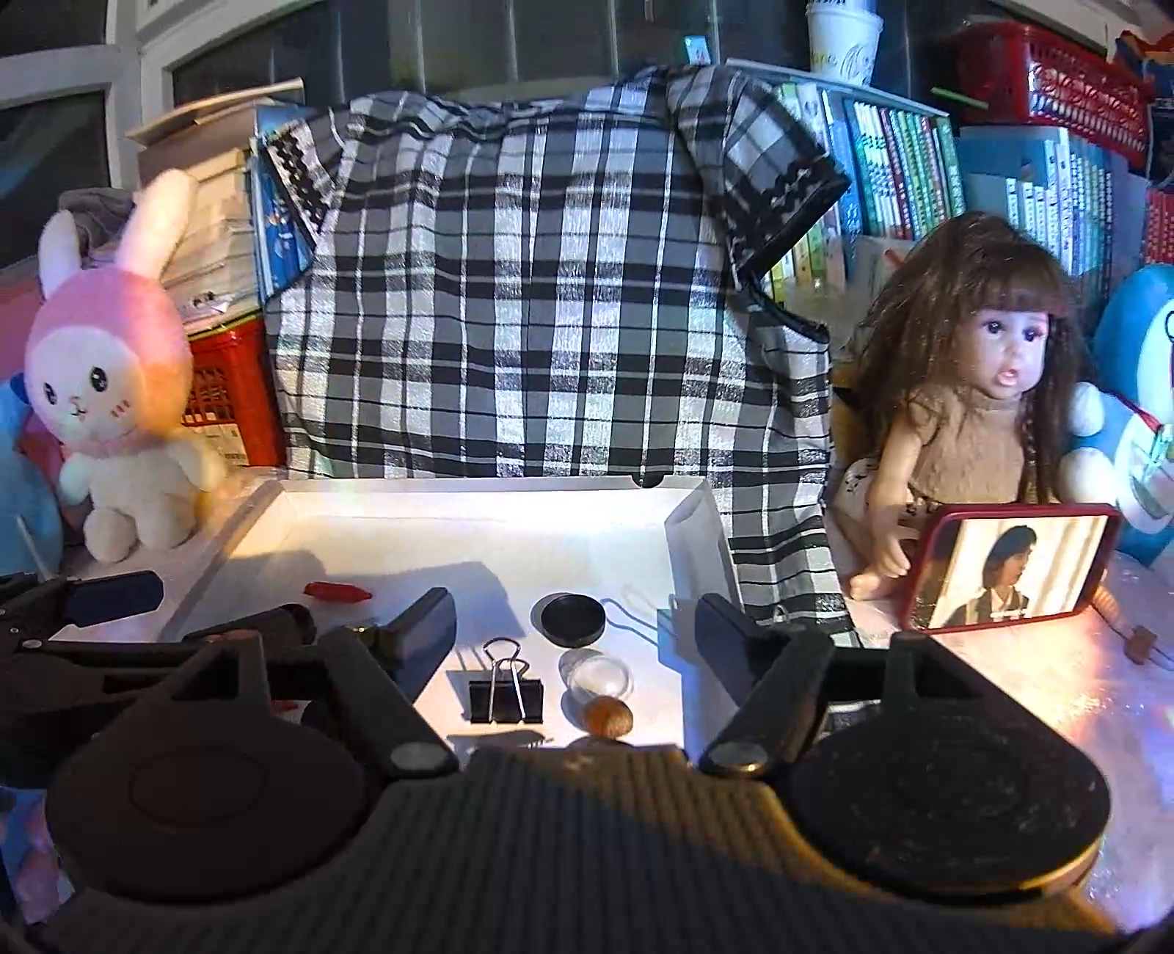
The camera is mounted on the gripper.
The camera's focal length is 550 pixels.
The width of the black disc near (569, 618) is 0.035 m.
The camera sees the black disc near (569, 618) at a depth of 0.282 m.
Of the white tray near (470, 507) and the black binder clip near (507, 694), the one nearer the lens is the black binder clip.
Comparing how far the long-haired doll near (975, 382) and the small brown nut near (608, 714) are from the camera, the farther is the long-haired doll.
